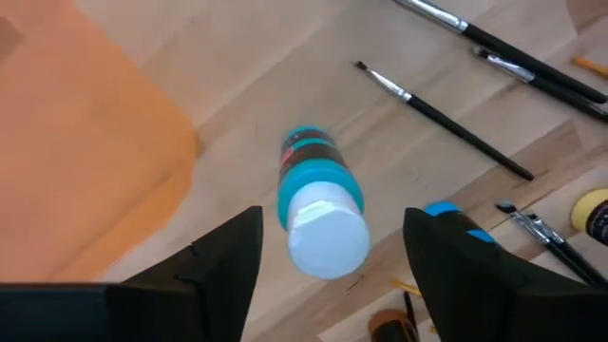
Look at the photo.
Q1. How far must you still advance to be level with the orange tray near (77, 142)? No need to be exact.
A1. 77 millimeters

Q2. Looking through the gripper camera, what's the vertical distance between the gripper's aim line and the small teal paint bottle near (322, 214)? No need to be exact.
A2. 11 millimeters up

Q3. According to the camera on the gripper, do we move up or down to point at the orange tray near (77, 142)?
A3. up

